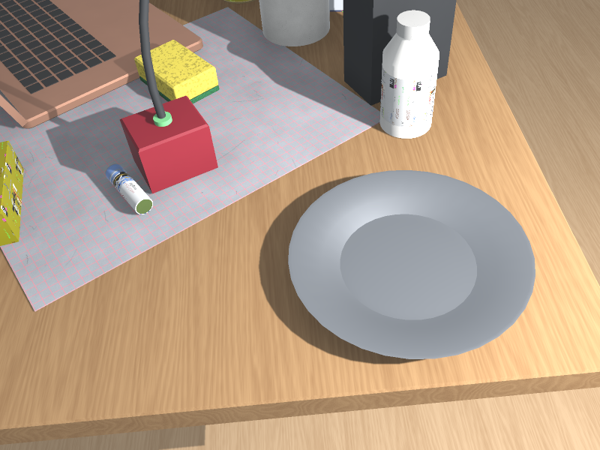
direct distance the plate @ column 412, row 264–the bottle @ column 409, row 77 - 18.2 centimetres
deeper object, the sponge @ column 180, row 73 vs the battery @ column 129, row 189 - the sponge
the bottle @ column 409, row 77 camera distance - 57.3 centimetres
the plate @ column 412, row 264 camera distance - 51.2 centimetres
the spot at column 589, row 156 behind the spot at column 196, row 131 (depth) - 90.6 centimetres
